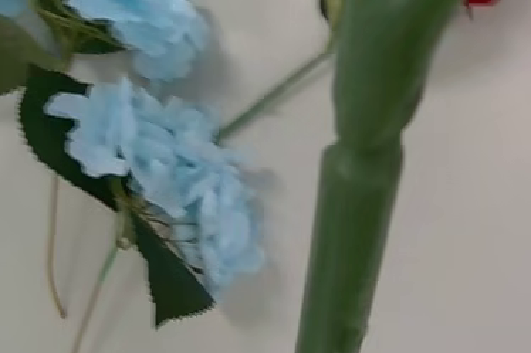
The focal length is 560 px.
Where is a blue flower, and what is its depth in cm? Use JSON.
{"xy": [203, 199], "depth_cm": 35.0}
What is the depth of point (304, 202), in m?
0.393
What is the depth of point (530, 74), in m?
0.354
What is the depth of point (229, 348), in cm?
40.4
